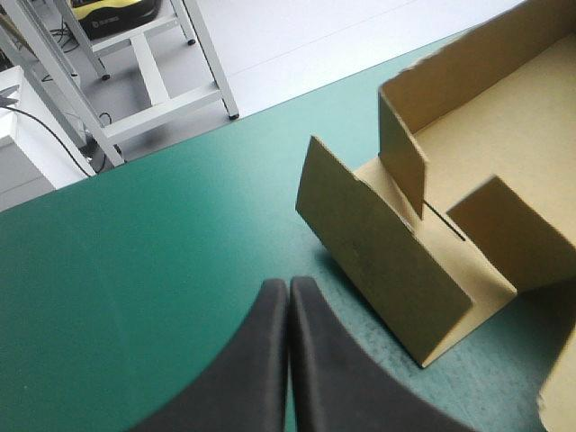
Find a brown cardboard box and give the pixel.
=> (504, 135)
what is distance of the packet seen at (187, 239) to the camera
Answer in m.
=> This image doesn't seem to have a packet in it.
How far does the camera sit from the point at (524, 231), in m?
=> 0.324 metres
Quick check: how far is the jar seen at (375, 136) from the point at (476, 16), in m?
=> I can't answer that: there isn't a jar in the photo.
